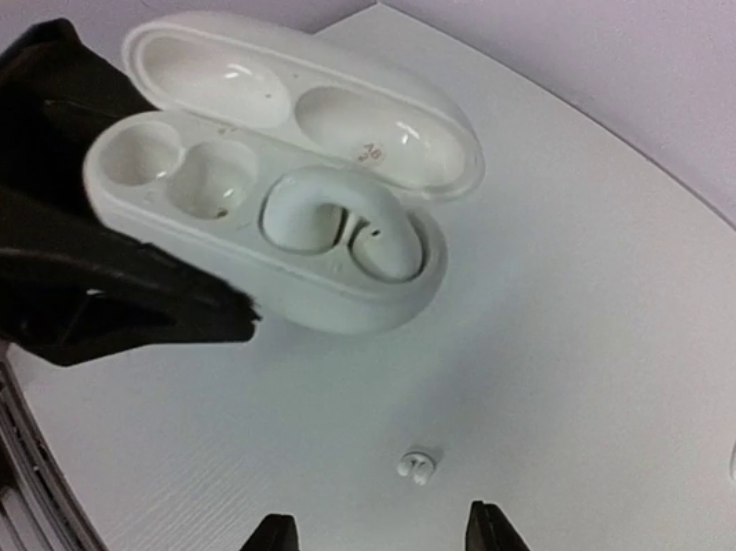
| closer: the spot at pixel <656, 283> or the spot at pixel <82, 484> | The spot at pixel <82, 484> |
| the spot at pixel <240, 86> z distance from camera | 73 millimeters |
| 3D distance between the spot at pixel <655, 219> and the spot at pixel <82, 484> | 642 millimeters |
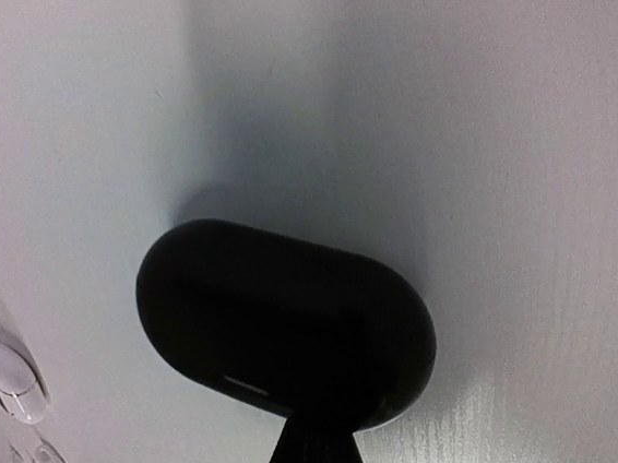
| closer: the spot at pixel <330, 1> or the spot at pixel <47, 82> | The spot at pixel <330, 1> |
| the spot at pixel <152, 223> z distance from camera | 98 millimeters |
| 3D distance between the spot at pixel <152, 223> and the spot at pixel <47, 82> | 66 millimeters |
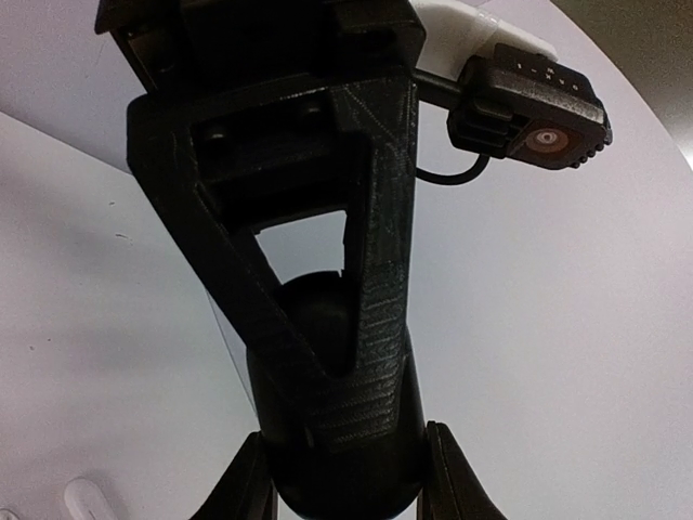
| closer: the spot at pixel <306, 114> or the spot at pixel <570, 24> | The spot at pixel <306, 114> |
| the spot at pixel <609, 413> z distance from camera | 445 millimeters |
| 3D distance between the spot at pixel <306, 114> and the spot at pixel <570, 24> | 792 millimeters |
